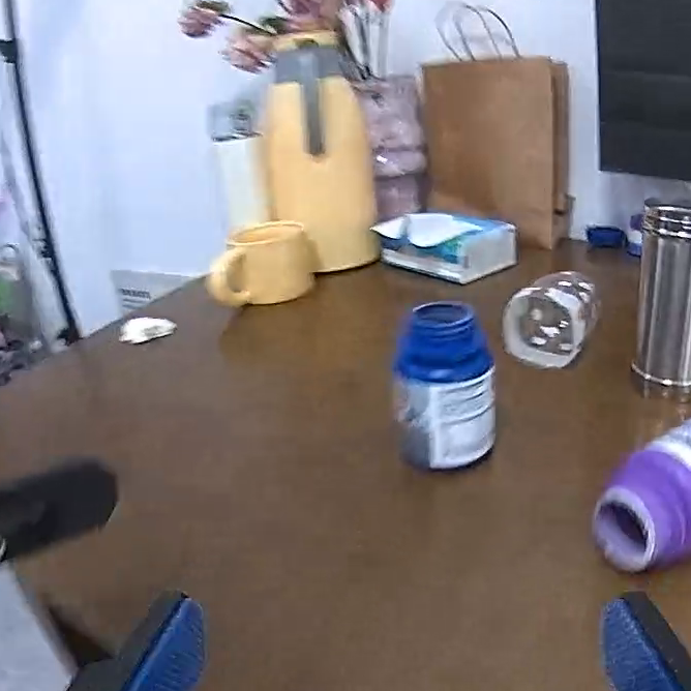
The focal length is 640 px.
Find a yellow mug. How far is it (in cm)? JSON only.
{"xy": [261, 262], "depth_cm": 67.5}
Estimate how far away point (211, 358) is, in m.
0.59
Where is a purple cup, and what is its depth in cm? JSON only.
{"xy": [686, 487], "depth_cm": 28.8}
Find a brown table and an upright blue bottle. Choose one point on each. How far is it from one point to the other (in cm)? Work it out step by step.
Brown table: pixel (372, 552), depth ~ 34.8 cm
Upright blue bottle: pixel (445, 392), depth ~ 37.4 cm
Gap in the image plane ~ 9.9 cm
Depth gap = 37.4 - 34.8 = 2.6 cm
Distance = sqrt(gap in the image plane**2 + depth gap**2) = sqrt(9.9**2 + 2.6**2) = 10.2 cm
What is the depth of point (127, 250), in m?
1.40
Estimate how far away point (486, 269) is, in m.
0.72
